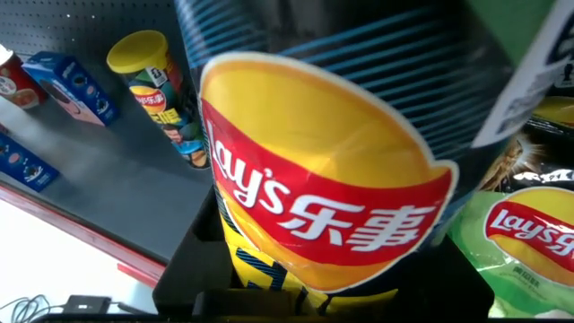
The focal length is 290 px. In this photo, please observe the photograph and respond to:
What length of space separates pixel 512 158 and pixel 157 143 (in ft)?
1.609

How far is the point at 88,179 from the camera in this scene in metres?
0.493

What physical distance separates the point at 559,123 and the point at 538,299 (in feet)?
0.435

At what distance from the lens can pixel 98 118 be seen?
21.16 inches

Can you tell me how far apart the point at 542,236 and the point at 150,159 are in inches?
19.80

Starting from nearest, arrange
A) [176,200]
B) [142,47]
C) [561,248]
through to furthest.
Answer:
[561,248] → [142,47] → [176,200]

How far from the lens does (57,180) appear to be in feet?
1.654

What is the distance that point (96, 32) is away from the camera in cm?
54.0

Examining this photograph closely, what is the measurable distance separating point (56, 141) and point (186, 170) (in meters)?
0.299

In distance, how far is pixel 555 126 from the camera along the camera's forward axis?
21.1cm

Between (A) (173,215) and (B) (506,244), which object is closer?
(B) (506,244)

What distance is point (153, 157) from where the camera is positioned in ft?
1.619

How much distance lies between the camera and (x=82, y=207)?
1.522ft

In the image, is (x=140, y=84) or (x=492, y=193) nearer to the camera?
(x=492, y=193)

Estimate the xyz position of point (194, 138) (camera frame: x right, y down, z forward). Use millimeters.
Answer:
(-120, -28, 393)

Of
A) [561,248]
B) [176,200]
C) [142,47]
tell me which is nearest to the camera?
[561,248]

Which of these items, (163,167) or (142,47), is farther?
(163,167)

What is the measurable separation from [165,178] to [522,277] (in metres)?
0.450

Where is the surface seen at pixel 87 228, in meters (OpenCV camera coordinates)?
(-0.297, 0.104, 0.440)

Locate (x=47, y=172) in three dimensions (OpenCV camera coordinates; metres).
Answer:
(-0.399, 0.023, 0.492)

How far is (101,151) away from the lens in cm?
52.4

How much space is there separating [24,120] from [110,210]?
1.181ft

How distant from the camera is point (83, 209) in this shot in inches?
18.16
